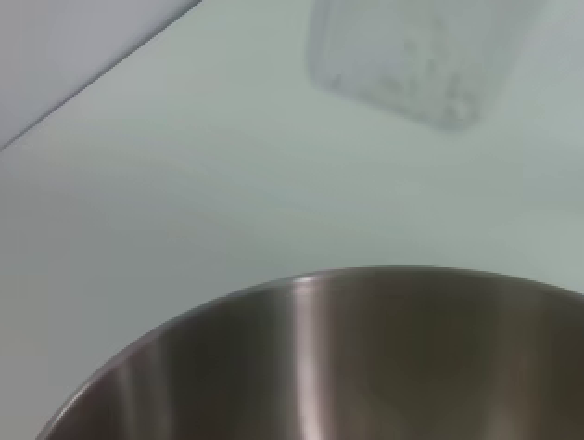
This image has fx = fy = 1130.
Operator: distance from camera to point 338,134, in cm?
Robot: Its depth is about 62.7 cm.
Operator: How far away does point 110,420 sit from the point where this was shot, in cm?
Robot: Roughly 33.1 cm.
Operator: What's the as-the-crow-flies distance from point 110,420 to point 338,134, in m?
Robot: Roughly 0.324 m.
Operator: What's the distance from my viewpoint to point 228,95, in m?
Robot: It's 0.666 m away.
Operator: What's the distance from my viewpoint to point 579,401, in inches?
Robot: 14.6 in or so.
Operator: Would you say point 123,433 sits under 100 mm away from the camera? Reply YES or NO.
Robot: NO
